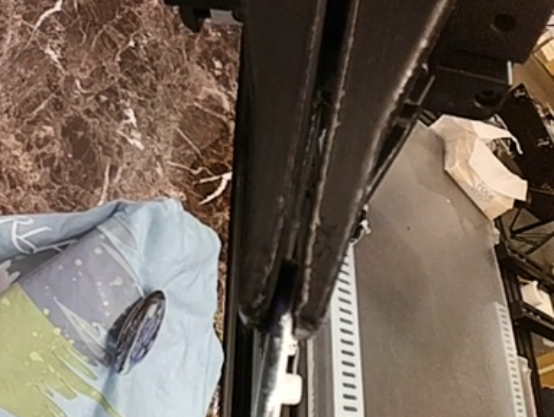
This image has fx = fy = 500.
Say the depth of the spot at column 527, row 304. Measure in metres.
The camera is 0.764m from the spot at column 527, row 304.
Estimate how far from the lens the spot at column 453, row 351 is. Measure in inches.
Maybe 22.7in.
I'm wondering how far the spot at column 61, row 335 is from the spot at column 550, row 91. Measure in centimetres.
That's roughly 538.3cm.
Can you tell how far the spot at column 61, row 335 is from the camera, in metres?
That's 0.191m.
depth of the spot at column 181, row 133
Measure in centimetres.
Its depth is about 45.2cm.
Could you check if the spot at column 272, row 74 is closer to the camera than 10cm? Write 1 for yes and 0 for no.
1
